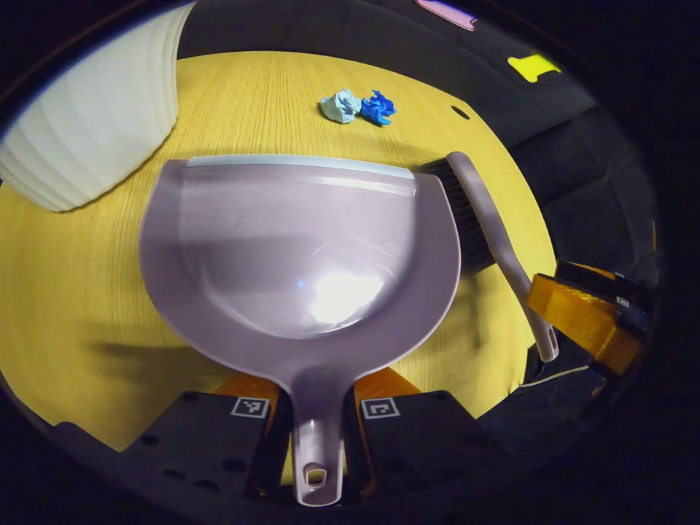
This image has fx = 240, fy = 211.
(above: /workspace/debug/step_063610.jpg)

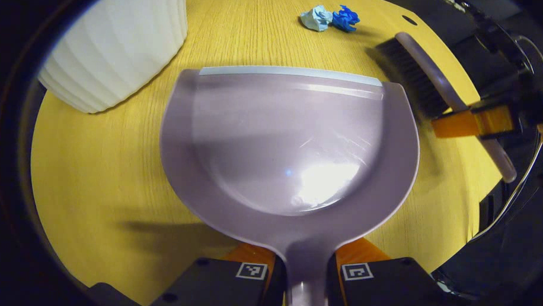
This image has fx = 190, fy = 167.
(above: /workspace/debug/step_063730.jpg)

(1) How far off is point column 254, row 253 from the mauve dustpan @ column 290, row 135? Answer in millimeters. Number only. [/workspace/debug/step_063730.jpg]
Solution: 105
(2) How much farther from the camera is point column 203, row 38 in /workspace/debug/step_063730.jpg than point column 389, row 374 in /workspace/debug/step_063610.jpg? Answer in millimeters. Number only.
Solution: 77
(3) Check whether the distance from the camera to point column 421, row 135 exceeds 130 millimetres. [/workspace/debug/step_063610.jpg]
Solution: yes
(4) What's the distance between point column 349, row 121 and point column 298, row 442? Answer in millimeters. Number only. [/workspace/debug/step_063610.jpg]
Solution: 305
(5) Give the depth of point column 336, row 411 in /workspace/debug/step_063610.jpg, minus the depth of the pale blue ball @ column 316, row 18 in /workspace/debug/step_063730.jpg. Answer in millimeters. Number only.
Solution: -88
